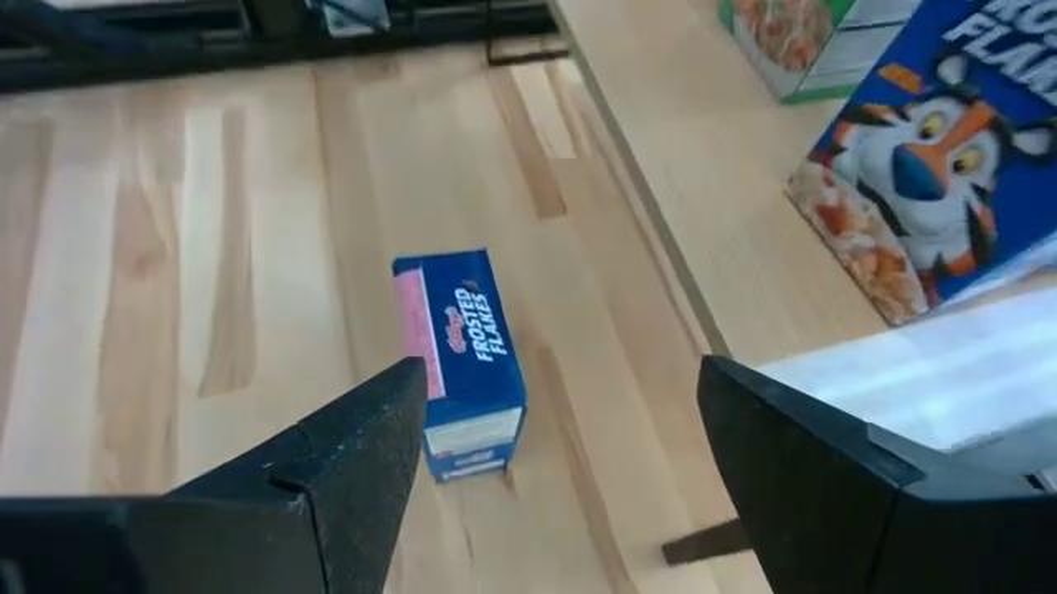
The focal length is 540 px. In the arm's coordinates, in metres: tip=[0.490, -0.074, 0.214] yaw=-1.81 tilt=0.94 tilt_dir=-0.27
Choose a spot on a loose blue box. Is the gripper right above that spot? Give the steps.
Loose blue box: pixel (459, 363)
Spot straight below the gripper: (524, 544)
Error right in the picture ≈ -0.030 m
Error up in the picture ≈ 0.043 m
Picture right, in the arm's axes = (cos(yaw), sin(yaw)) = (cos(-1.81), sin(-1.81)) = (-0.237, -0.972)
Picture up, in the arm's axes = (-sin(yaw), cos(yaw)) = (0.972, -0.237)
Move = error right * picture right + error up * picture up = -0.030 * (-0.237, -0.972) + 0.043 * (0.972, -0.237) = (0.049, 0.019) m
New position = tip + move = (0.490, -0.074) + (0.049, 0.019) = (0.539, -0.055) m
Distance to move = sqrt(0.049^2 + 0.019^2) = 0.053 m
Lined up (within 0.02 m)? 0.053 >= 0.02, so no
